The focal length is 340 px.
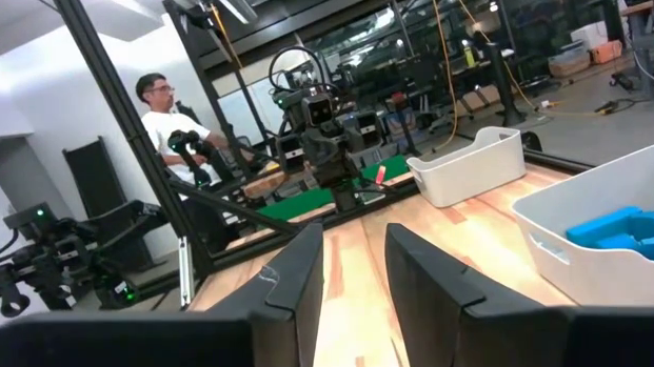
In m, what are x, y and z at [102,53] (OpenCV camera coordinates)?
(-0.448, -0.261, 0.679)

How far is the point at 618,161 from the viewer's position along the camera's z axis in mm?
366

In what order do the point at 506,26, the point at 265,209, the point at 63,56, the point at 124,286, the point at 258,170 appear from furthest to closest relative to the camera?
1. the point at 506,26
2. the point at 63,56
3. the point at 258,170
4. the point at 265,209
5. the point at 124,286

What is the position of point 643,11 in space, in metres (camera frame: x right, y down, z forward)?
(2.749, -1.496, 2.926)

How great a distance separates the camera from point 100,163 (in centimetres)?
437.8

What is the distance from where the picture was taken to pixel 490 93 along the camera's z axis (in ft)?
15.346

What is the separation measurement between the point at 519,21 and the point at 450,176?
16.546 feet

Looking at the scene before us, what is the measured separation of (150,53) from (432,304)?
16.890 ft

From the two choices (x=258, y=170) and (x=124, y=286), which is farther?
(x=258, y=170)

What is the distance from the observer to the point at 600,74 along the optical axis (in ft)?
14.393

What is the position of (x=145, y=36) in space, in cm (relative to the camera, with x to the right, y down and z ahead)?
(-231.3, -188.3, 434.3)

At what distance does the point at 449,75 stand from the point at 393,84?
2.392 ft

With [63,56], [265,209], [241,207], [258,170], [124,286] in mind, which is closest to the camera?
[241,207]

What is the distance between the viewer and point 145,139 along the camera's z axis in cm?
71.9

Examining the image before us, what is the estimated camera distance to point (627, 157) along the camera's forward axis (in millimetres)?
365

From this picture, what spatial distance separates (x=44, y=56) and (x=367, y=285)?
5.345 meters

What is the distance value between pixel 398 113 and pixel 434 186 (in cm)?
419.6

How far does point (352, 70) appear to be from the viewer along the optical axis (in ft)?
15.220

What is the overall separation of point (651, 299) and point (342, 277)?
0.366 meters

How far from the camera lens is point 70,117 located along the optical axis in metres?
4.289

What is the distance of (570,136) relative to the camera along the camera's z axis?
119.33 inches

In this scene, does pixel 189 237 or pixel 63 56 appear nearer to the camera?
pixel 189 237
